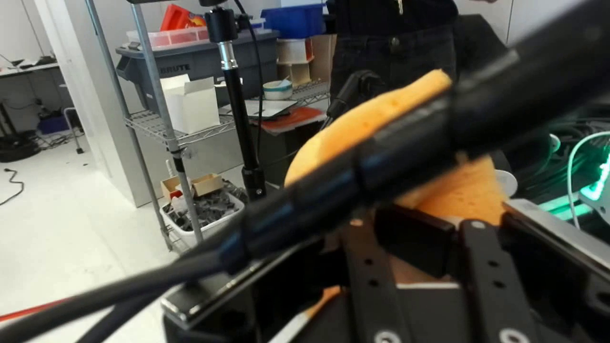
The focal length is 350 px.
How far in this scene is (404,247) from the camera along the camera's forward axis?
0.11m

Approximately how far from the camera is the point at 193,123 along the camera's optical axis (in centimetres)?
115.3

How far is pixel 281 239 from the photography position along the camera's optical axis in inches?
3.36

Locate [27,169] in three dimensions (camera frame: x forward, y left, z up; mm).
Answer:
(2957, 2338, 15)

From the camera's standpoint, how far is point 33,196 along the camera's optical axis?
2.45 metres

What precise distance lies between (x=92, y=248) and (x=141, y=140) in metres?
0.62

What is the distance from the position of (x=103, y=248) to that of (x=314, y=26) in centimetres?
151.6

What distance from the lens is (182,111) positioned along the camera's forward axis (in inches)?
44.06

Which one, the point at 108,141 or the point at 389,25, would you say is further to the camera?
the point at 108,141

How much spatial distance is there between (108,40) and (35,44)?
2.78 metres

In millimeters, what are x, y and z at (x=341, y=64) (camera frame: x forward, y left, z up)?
(1023, -111, 314)

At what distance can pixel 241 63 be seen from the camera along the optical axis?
56.35 inches

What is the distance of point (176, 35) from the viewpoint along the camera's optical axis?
1239 millimetres

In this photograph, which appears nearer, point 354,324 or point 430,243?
point 354,324

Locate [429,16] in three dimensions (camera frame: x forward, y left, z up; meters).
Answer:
(0.882, -0.315, 0.391)

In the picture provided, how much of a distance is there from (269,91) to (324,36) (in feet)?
1.25

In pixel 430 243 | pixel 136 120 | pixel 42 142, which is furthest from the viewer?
pixel 42 142

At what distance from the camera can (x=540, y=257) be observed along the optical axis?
0.10 m

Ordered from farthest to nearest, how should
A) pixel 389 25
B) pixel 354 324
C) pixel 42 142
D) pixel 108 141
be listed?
pixel 42 142
pixel 108 141
pixel 389 25
pixel 354 324

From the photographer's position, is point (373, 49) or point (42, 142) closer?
point (373, 49)

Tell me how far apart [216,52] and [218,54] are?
0.041ft

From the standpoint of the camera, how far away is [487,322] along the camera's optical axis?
7.2 centimetres

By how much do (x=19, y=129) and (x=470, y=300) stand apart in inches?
182.97
